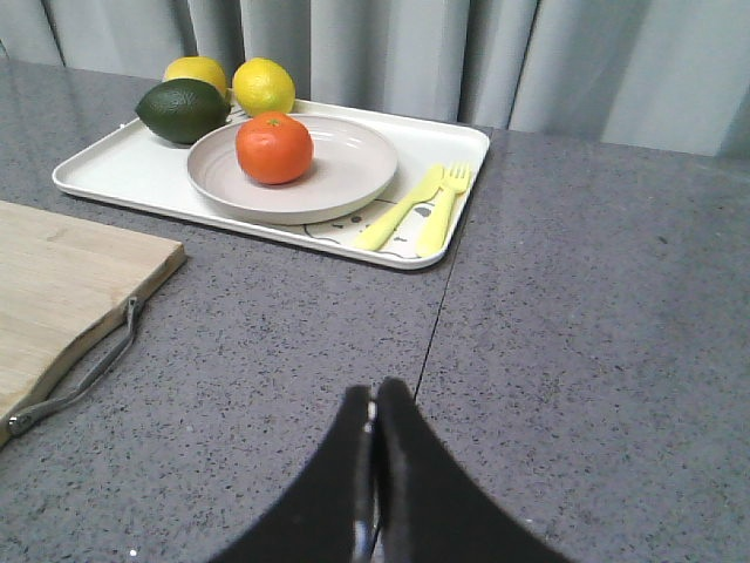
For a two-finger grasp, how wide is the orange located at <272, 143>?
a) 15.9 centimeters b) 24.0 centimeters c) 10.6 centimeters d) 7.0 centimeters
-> d
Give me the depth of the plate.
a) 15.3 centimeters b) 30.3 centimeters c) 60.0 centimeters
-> c
